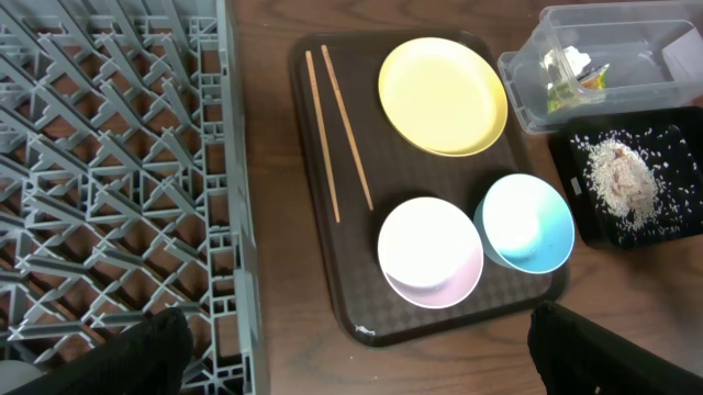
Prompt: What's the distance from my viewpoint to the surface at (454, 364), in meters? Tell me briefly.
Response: The depth of the surface at (454, 364) is 0.403 m.

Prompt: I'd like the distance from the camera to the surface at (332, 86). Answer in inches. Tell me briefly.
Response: The distance from the camera to the surface at (332, 86) is 18.6 in.

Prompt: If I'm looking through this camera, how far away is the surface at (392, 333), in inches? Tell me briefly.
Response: The distance from the camera to the surface at (392, 333) is 15.6 in.

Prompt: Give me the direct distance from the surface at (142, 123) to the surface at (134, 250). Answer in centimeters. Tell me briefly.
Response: As the crow flies, the surface at (142, 123) to the surface at (134, 250) is 14.2 cm.

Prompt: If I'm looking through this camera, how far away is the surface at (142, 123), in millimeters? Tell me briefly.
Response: Relative to the camera, the surface at (142, 123) sits at a depth of 397 mm.

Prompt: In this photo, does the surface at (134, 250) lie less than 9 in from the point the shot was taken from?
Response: no

